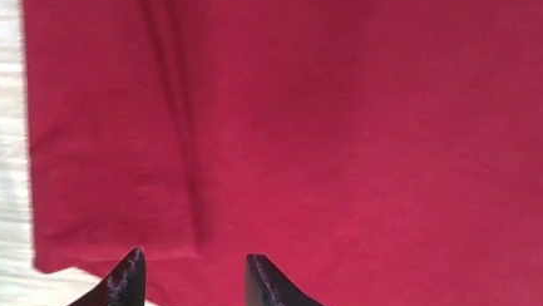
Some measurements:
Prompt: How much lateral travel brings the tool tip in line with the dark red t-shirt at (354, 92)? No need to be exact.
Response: 6 cm to the right, more or less.

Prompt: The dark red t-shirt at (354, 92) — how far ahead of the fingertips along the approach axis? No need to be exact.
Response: It's 6 cm.

